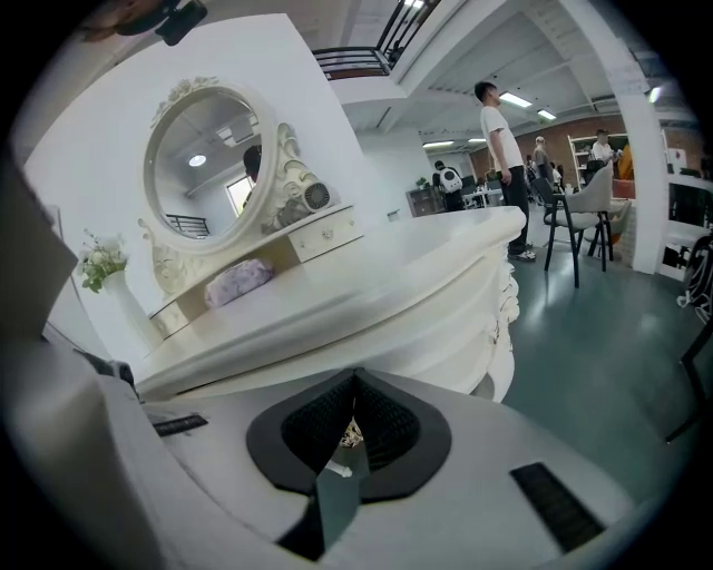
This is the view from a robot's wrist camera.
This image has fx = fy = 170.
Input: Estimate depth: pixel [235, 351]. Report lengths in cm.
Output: 11.0
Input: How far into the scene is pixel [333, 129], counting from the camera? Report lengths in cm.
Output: 42.1
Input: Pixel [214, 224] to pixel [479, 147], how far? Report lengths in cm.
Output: 718.3
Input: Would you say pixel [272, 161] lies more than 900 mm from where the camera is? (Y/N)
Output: N.
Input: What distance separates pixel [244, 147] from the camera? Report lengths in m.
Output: 2.610
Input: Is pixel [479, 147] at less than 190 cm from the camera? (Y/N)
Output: N.
